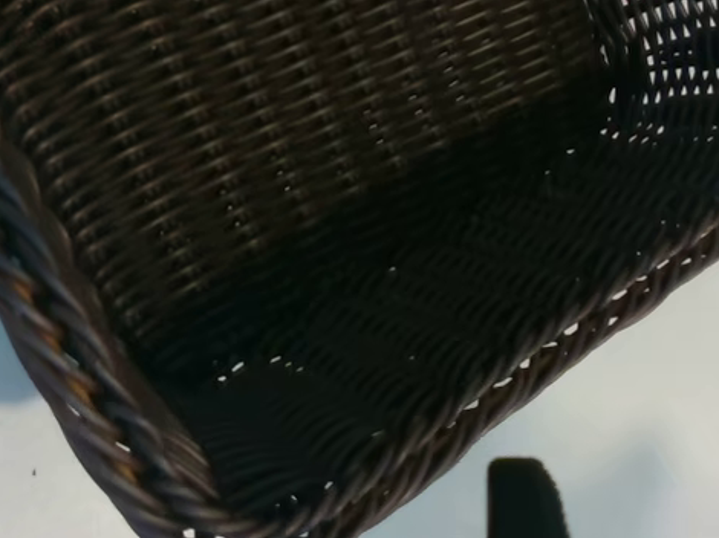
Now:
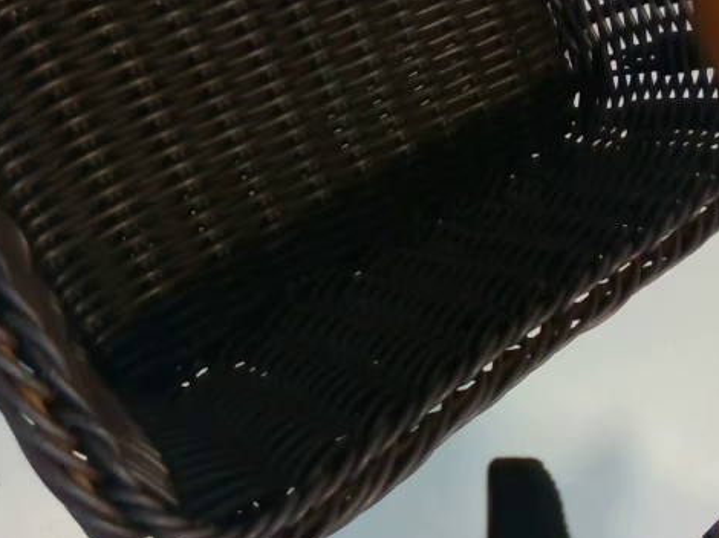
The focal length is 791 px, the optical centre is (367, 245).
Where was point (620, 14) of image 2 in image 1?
[657, 9]
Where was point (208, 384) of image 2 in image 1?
[245, 378]
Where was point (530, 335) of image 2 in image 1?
[567, 332]
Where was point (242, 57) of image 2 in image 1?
[279, 53]
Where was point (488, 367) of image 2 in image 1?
[525, 364]
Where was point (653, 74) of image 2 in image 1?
[691, 69]
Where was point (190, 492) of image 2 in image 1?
[230, 485]
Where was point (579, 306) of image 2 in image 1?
[616, 303]
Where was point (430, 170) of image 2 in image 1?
[464, 166]
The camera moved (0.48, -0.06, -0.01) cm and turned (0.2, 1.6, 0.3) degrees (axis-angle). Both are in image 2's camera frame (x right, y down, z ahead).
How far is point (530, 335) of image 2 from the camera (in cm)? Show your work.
In image 1: (567, 332)
Lens distortion: small
Without the rotation = (567, 332) rotated by (-0.2, -1.6, -0.3) degrees = (544, 333)
Shift in x = 544 - 530 = 14 px
Pixels from centre = 544 - 367 = 177 px
Depth = (focal length · move right - pixels from centre · move ahead) / shift = (791 · 0.48 - 177 · (-0.01)) / 14 = (379.68 - (-1.77)) / 14 = 381.45 / 14 = 27.2 cm
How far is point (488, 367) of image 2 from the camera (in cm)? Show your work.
In image 1: (525, 364)
Lens distortion: small
Without the rotation = (525, 364) rotated by (-0.2, -1.6, -0.3) degrees = (503, 365)
Shift in x = 503 - 488 = 15 px
Pixels from centre = 503 - 367 = 136 px
Depth = (focal length · move right - pixels from centre · move ahead) / shift = (791 · 0.48 - 136 · (-0.01)) / 15 = (379.68 - (-1.36)) / 15 = 381.04 / 15 = 25.4 cm
